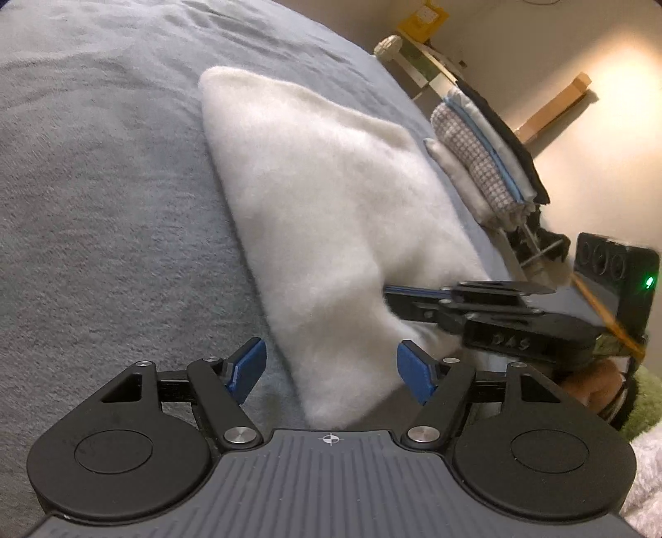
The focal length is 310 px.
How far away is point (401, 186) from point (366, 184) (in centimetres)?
4.5

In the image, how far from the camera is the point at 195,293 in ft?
0.535

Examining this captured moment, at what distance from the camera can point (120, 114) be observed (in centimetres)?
17.5

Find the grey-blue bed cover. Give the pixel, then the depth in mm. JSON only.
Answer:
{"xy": [104, 207], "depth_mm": 144}

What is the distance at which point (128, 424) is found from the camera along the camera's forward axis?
0.060m

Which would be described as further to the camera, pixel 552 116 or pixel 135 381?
pixel 552 116

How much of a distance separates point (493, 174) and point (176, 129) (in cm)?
57.3

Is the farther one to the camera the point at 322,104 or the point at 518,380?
the point at 322,104

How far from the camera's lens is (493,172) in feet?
1.794

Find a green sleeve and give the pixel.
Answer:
(641,398)

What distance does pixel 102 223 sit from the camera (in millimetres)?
140

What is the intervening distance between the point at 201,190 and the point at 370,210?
0.124 meters

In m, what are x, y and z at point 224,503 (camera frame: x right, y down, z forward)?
(-0.021, 0.045, 0.045)

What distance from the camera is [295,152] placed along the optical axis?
0.686 feet

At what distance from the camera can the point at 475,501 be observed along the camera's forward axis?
0.143ft

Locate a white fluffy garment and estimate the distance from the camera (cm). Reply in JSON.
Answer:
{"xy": [331, 207], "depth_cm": 20.3}

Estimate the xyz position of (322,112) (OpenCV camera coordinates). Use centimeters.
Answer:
(-0.9, -15.5, 27.5)

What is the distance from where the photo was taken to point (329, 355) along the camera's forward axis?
17.1 centimetres

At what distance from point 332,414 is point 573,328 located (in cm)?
14.4

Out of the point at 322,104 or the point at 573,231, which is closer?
the point at 322,104
